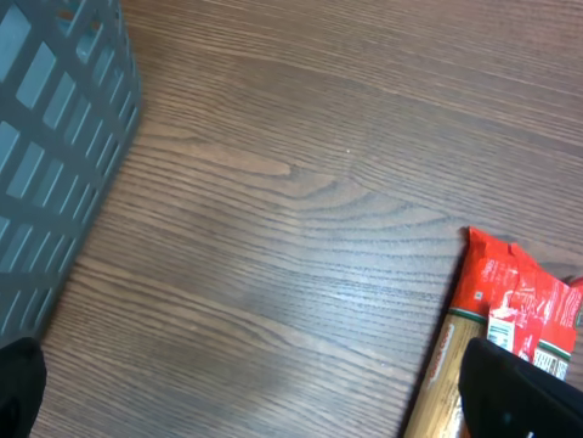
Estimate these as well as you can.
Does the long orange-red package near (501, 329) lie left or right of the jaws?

right

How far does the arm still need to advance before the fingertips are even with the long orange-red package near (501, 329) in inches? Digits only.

5.1

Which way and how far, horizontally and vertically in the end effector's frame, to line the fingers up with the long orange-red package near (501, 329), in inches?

right by 6.6, then down by 4.1

